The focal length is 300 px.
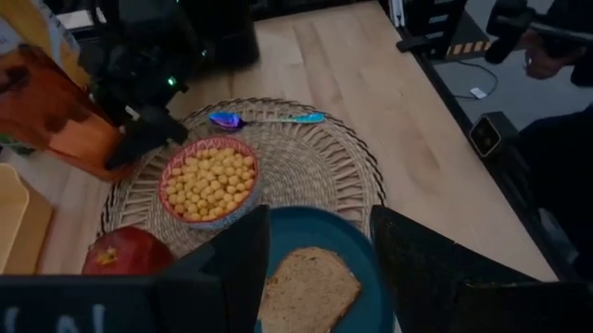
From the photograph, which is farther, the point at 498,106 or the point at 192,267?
the point at 498,106

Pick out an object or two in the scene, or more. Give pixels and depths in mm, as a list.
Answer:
- toast [310,291]: 311 mm

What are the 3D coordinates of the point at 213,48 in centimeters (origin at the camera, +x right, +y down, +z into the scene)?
(-14.5, -20.7, 51.1)

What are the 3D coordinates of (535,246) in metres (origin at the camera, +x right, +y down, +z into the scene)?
(0.271, 0.089, 0.340)

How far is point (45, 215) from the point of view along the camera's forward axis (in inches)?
15.64

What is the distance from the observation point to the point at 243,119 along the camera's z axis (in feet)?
1.576

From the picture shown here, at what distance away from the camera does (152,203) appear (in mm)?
408

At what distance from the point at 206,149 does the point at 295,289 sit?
0.656 feet

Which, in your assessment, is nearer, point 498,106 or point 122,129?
point 122,129

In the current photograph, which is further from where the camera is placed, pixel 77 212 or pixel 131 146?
pixel 77 212

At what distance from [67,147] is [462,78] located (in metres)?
1.918

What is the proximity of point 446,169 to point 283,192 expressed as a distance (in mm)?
223

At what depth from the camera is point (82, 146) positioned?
0.348 meters

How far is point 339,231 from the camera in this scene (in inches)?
13.60

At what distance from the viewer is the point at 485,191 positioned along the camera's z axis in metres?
0.382

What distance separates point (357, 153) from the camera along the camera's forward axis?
0.427 metres

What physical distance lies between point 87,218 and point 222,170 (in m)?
0.214

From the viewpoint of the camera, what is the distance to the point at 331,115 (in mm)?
476
